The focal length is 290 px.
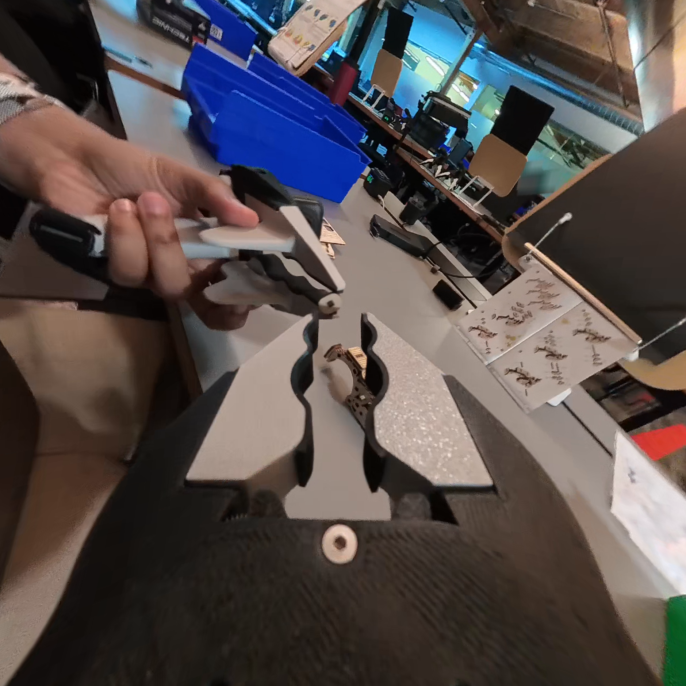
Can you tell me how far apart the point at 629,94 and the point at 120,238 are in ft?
23.709

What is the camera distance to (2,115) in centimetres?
16.1

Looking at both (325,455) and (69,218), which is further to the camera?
(325,455)

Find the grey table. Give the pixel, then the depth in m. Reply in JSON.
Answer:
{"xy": [401, 294], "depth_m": 0.490}

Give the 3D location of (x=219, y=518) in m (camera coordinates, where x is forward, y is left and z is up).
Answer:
(0.057, 0.024, -0.034)

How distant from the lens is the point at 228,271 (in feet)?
0.632

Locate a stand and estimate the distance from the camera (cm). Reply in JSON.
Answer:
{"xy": [540, 339], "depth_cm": 44.8}

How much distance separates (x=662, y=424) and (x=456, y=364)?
4.034m

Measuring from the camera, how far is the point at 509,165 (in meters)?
1.719

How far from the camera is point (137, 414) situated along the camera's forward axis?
26.5 cm

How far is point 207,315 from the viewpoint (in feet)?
0.640

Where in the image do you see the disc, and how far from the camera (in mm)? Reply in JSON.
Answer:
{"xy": [329, 305], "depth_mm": 149}

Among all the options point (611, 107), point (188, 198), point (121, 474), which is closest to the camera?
point (188, 198)

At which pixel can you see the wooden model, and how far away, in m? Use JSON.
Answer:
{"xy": [357, 374], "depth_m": 0.255}

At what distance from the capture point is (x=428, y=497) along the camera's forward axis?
63 mm

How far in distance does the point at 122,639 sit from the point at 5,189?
3.628 ft

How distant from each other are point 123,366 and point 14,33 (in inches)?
30.57

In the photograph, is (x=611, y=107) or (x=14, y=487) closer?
(x=14, y=487)

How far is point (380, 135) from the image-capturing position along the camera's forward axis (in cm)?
236.7

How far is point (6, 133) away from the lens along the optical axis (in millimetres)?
163

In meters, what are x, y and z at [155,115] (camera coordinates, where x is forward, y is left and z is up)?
(0.464, 0.299, 0.363)
